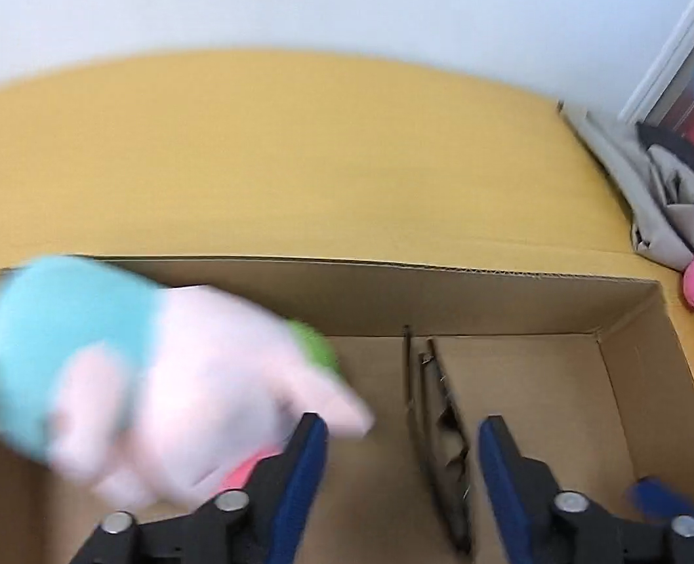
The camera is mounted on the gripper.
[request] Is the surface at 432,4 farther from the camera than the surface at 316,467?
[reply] yep
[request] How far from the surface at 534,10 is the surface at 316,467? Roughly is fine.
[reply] The real-world distance between the surface at 316,467 and the surface at 534,10 is approximately 709 mm.
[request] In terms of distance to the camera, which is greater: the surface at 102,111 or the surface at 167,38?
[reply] Of the surface at 102,111 and the surface at 167,38, the one sitting further away is the surface at 167,38.
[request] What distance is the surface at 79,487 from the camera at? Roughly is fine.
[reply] The picture puts the surface at 79,487 at a depth of 175 mm.
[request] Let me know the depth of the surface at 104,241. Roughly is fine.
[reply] From where the picture was taken, the surface at 104,241 is about 286 mm away.
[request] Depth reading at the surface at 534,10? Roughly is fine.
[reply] The range from the camera to the surface at 534,10 is 499 mm.
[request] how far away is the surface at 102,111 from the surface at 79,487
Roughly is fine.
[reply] A string stretched from the surface at 79,487 to the surface at 102,111 would measure 414 mm.
